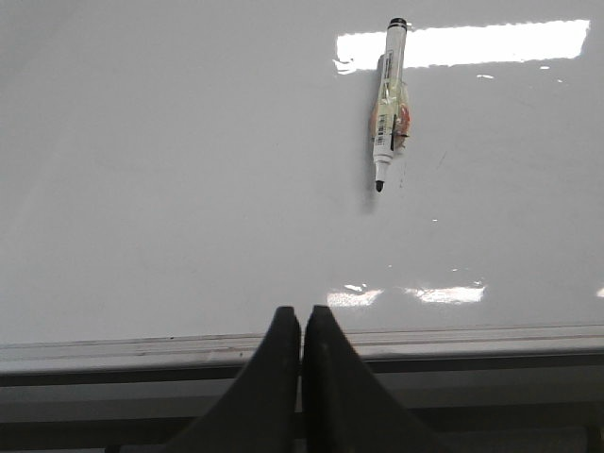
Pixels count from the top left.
Which is further off, the spot at (341,354) or the spot at (56,109)? Answer in JSON.
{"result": "spot at (56,109)"}

What's the depth to the spot at (128,220) in cm? Answer in JSON.
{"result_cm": 34.4}

Judging from the image, how far is the spot at (254,239) from the spot at (128,220) in cm? Answer in JSON.
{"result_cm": 9.4}

